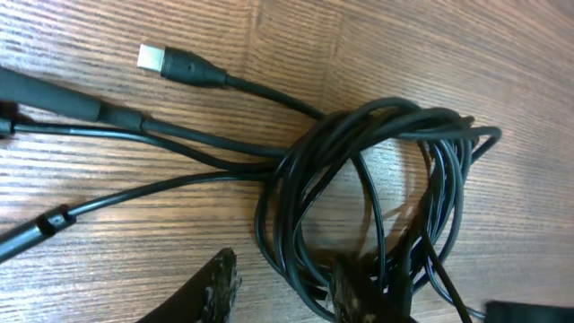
Q1. Relative to the hand, does the silver-tipped plug fall on the left or right?
(A) right
(B) left
A1. (B) left

Q2. Which direction and how far sideways to align the fingertips with the coil?
(A) right by 2 in
(B) left by 2 in
A2. (A) right by 2 in

Q3. For pointing straight at the silver-tipped plug, is the needed shift up or down in the camera frame?
(A) up
(B) down
A3. (A) up

Q4. Would the hand remain short of the coil following a 1.1 in forward move along its axis?
(A) No
(B) Yes
A4. (B) Yes

